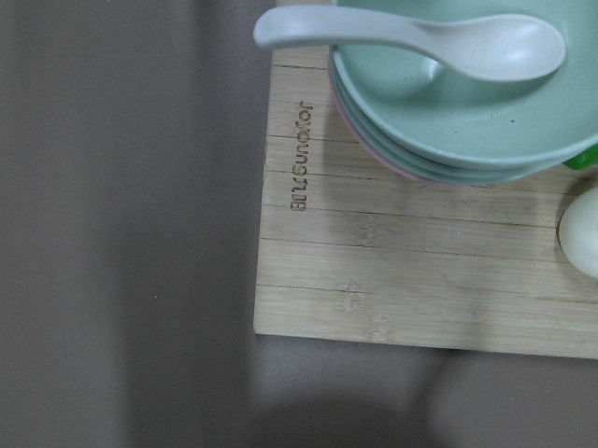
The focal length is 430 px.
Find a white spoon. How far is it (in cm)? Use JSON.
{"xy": [505, 47], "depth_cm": 21.0}
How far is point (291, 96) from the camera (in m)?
0.277
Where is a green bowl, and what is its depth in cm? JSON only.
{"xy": [455, 120], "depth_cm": 21.9}
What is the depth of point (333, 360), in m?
0.300
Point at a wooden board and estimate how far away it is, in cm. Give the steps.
Location: (389, 259)
Opposite edges: (264, 189), (563, 211)
Span in the image = √((563 − 264)² + (211 − 189)²) = 300 px
True span ≈ 19.6 cm
Distance = focal length × true span / span in the image = 430 × 19.6 / 300 = 28.1 cm
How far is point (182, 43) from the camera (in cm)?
28.9
